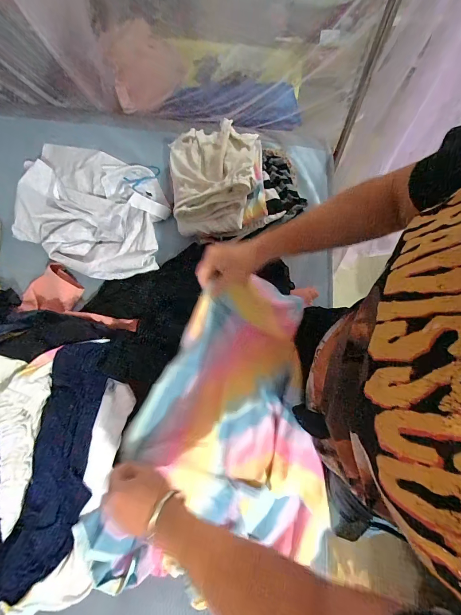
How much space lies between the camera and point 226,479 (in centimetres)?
54.5

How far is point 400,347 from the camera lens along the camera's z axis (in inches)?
7.83

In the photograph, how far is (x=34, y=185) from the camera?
2.569 ft

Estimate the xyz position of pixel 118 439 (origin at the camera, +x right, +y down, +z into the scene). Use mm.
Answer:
(-202, 236, 572)

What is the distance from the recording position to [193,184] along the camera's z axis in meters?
0.723

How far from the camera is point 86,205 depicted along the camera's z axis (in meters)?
0.783

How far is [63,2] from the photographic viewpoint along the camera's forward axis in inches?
33.23

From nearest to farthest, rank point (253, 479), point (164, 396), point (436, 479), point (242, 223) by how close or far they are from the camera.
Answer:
point (436, 479)
point (164, 396)
point (253, 479)
point (242, 223)

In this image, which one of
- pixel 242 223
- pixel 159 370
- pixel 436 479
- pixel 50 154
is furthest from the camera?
pixel 50 154

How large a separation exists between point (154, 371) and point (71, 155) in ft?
2.344

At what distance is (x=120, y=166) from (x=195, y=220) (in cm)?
33.9

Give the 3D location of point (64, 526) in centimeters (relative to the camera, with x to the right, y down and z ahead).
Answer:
(-27.2, 35.7, 53.1)

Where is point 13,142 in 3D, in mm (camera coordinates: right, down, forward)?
(-737, -562, 1013)

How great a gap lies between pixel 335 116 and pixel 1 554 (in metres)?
1.345

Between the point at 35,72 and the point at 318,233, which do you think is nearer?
the point at 318,233

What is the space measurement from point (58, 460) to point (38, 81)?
1.144 meters

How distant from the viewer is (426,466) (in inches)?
6.37

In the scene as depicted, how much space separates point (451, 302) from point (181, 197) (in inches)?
26.02

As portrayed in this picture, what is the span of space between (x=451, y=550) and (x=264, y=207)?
0.646m

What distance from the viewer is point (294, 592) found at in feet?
0.903

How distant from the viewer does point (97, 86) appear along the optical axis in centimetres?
95.7

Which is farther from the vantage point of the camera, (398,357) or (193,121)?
(193,121)
